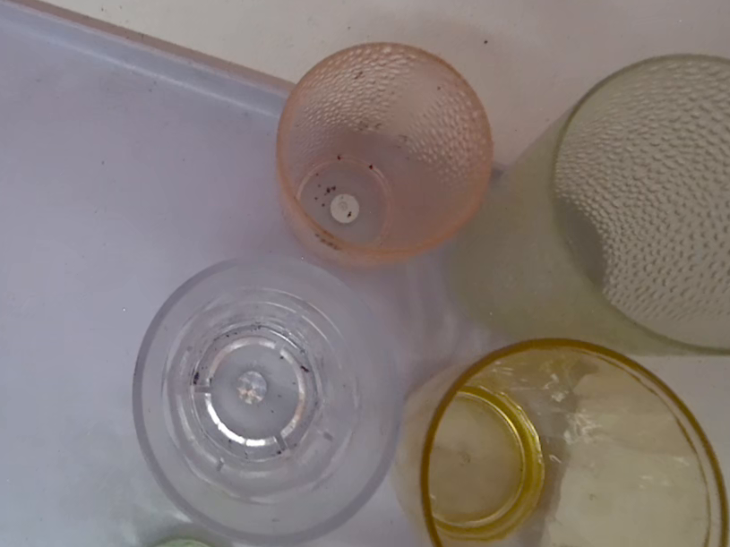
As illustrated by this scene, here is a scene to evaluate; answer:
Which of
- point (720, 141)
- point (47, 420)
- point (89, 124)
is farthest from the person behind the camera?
point (89, 124)

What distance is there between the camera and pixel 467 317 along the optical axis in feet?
0.99

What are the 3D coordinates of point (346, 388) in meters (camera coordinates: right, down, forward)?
(-0.012, 0.049, 0.284)

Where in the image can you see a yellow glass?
[576, 501]

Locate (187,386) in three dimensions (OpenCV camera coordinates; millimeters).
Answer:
(-81, 49, 268)

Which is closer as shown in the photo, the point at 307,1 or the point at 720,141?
the point at 720,141

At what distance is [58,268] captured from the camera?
0.864 feet

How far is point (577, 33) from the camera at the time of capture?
1.111ft

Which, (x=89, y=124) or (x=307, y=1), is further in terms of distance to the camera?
(x=307, y=1)

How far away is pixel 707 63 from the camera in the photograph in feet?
0.68

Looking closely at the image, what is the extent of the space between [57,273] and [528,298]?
7.83 inches

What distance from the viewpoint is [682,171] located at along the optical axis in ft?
0.82

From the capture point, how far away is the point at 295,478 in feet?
0.90

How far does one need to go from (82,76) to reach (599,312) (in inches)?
9.57

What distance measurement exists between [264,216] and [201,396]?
86 mm

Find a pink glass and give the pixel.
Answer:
[385, 152]

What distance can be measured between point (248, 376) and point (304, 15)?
17.4 cm

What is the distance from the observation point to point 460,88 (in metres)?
0.24

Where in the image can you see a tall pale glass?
(688, 203)

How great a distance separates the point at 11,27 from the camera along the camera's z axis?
275mm
